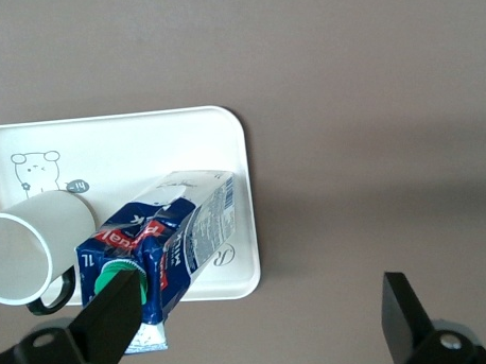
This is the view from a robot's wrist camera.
Sideways move to line up with the cup, please.
=> left by 29.5 cm
Give the along-axis distance from the fingertip plane to the cup.
=> 28.2 cm
Is the carton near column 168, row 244 within a radius of 6 cm around the gripper fingertips? True or false?
=> false
